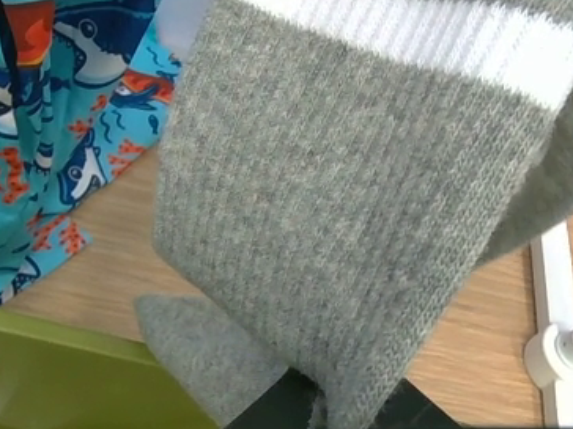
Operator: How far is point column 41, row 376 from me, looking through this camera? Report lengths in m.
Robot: About 0.228m.
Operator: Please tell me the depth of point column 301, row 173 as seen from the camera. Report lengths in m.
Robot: About 0.096m.
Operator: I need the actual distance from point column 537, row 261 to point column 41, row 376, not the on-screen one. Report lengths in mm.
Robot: About 442mm.
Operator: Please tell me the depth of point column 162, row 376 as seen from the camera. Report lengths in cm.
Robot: About 21.7cm.
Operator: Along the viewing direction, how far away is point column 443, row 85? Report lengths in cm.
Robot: About 8.3cm.
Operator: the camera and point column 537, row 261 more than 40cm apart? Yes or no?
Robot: Yes.
